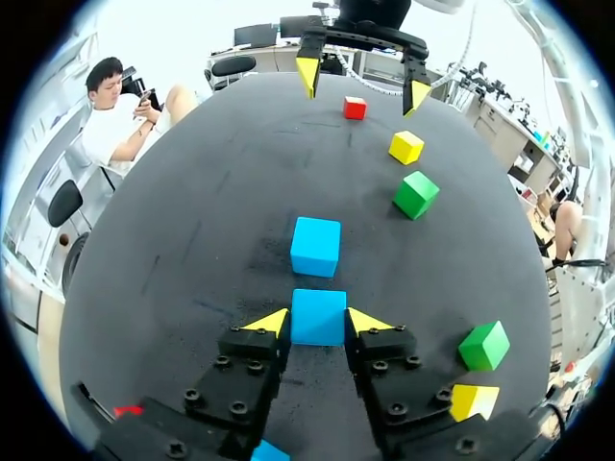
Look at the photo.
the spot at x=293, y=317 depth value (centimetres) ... 10.0
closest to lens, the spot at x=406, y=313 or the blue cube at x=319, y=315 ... blue cube at x=319, y=315
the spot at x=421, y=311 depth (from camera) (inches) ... 5.3
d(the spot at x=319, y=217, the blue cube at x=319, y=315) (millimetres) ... 96
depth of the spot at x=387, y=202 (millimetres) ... 192
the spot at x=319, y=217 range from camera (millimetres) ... 178
